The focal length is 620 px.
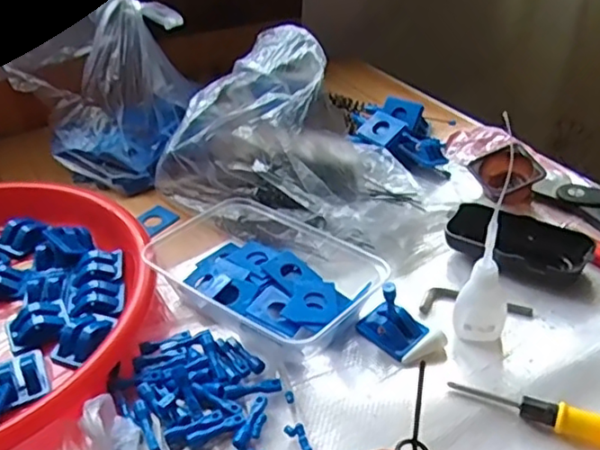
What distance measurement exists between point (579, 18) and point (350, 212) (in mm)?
833

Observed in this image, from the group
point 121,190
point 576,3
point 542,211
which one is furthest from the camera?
point 576,3

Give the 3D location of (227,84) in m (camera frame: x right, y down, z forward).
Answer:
(-0.066, -0.128, 0.562)

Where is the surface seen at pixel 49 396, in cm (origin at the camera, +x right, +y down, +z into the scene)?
(-16.2, 11.1, 39.9)

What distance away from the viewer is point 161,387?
0.41 m

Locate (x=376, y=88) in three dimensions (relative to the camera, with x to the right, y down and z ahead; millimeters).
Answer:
(99, -176, 798)

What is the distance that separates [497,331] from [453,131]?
0.29 m

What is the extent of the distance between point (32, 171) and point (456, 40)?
2.803ft

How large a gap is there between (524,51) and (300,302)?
3.030 feet

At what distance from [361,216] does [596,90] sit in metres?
0.98

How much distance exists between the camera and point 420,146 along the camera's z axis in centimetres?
60.7

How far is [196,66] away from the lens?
2.873 ft

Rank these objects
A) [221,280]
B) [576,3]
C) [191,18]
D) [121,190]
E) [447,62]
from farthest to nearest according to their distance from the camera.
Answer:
[447,62], [576,3], [191,18], [121,190], [221,280]

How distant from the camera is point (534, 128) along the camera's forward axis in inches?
50.06

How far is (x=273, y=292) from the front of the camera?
467mm

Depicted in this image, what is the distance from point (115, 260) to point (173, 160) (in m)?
0.11

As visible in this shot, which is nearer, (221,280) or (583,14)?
(221,280)

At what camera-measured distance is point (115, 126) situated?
618 mm

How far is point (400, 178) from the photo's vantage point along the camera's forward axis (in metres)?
0.56

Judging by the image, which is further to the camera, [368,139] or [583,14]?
[583,14]

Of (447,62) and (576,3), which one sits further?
(447,62)

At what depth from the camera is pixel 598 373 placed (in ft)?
1.33

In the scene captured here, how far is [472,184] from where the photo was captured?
590 millimetres
